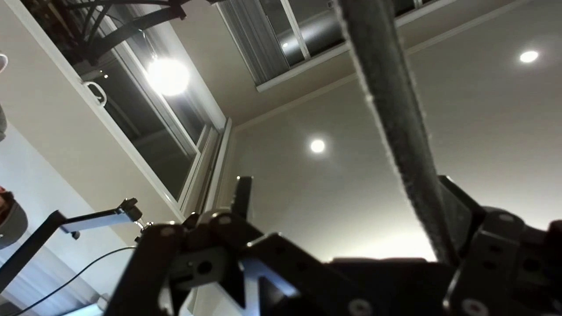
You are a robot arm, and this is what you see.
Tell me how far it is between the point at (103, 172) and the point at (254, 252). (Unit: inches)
It's about 75.8in.
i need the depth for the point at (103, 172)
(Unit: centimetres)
That's 175.4cm.
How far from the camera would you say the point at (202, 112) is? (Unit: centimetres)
Roughly 374.8cm.
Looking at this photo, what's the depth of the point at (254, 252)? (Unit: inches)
3.6in.
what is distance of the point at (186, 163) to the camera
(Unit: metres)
About 3.178m.
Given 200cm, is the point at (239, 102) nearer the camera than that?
no
